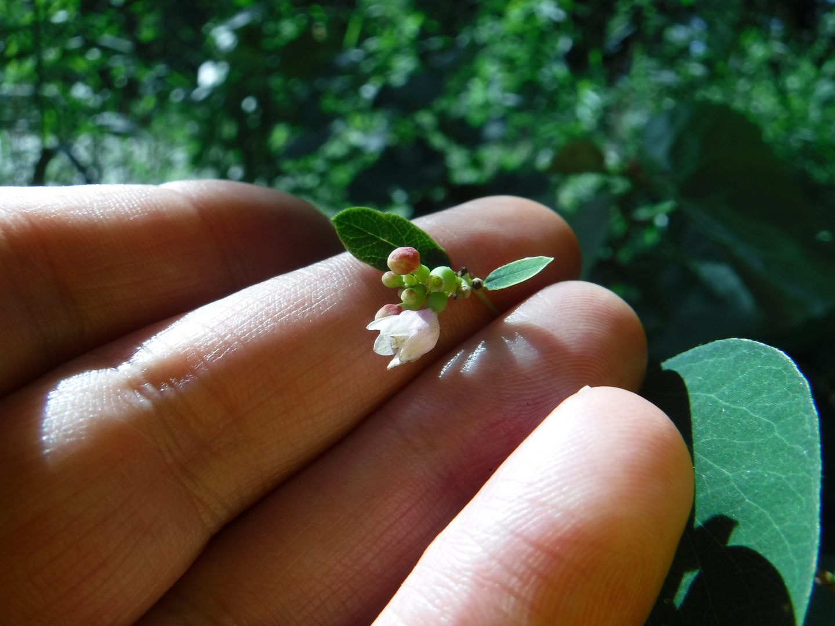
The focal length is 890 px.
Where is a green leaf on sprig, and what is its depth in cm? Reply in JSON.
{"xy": [384, 237], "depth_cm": 10.7}
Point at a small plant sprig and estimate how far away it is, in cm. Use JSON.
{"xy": [417, 279], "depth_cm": 10.6}
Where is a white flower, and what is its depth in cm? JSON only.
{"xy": [406, 335], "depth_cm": 10.2}
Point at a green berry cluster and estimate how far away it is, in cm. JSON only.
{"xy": [423, 281], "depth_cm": 10.6}
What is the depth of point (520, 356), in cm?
10.4
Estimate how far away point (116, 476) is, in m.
0.095
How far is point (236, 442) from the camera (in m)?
0.103
